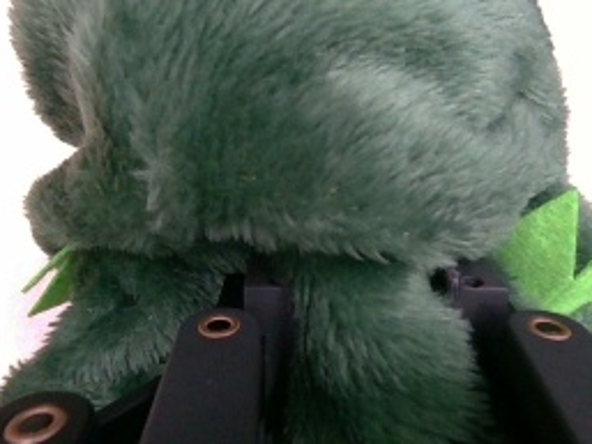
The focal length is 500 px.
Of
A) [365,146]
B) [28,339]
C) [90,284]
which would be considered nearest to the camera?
[365,146]

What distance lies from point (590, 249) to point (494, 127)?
5.3 centimetres

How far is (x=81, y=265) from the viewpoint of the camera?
100mm

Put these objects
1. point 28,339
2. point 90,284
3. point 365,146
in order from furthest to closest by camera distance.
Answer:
point 28,339
point 90,284
point 365,146

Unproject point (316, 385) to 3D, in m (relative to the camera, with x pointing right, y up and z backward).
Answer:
(0.003, -0.025, -0.077)

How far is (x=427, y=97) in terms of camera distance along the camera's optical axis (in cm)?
7.1

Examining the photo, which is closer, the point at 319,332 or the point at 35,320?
the point at 319,332

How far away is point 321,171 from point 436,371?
0.033 metres

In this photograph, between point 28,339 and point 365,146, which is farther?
point 28,339

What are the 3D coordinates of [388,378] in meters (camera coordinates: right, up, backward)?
(0.013, -0.023, -0.072)

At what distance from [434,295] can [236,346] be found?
33 millimetres

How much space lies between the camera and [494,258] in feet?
0.283

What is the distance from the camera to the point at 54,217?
96 millimetres

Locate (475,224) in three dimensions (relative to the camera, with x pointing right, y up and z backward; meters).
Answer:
(0.028, 0.000, -0.078)

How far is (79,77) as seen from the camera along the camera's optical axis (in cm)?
8.1

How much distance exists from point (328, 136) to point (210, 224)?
0.080 feet

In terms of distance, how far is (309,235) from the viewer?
76 mm

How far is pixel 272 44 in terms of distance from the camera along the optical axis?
7.1 centimetres

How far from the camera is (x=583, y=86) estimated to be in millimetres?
233

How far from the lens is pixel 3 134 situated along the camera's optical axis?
21.5 cm

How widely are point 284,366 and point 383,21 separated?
2.15 inches

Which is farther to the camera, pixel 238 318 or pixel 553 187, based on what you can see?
pixel 553 187

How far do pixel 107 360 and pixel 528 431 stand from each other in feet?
0.214
